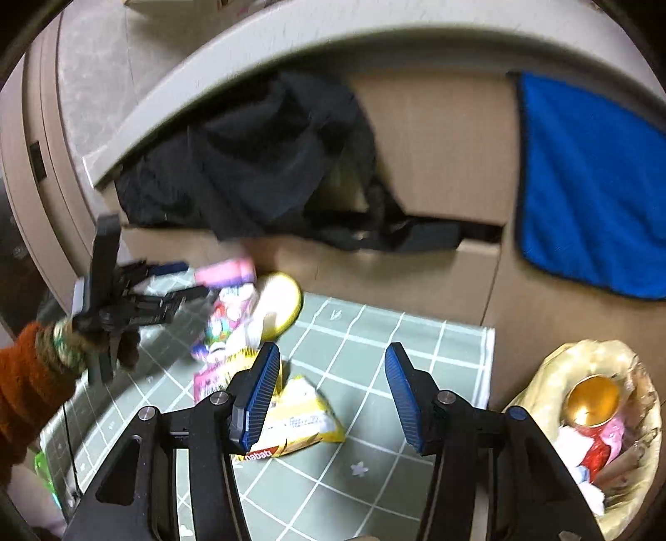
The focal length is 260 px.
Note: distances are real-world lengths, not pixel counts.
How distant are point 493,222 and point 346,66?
0.179 meters

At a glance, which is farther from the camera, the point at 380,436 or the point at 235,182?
the point at 235,182

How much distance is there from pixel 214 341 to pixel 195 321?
0.102m

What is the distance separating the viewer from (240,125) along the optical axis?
21.4 cm

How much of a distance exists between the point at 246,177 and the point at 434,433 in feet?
0.938

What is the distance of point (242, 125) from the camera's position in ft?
0.701

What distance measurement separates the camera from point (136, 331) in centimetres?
23.9

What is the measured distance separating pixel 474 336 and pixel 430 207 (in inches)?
5.63

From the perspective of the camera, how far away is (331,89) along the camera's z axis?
0.158m

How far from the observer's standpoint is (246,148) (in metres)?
0.236

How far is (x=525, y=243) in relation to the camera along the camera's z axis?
0.554ft

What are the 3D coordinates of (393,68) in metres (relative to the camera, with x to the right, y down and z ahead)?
(0.047, -0.162, 0.140)

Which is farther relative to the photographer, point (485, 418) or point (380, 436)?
point (380, 436)

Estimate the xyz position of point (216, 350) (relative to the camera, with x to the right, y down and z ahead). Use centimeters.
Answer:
(-13.1, 7.8, 26.5)

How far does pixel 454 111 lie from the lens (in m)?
0.144

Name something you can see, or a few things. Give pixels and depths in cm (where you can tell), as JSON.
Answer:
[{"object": "trash bin", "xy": [583, 425]}, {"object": "table", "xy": [375, 341], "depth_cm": 26.4}, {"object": "blue towel", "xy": [591, 183]}, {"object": "yellow snack bag", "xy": [300, 420], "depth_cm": 18.5}]

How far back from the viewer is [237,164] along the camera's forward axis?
10.18 inches
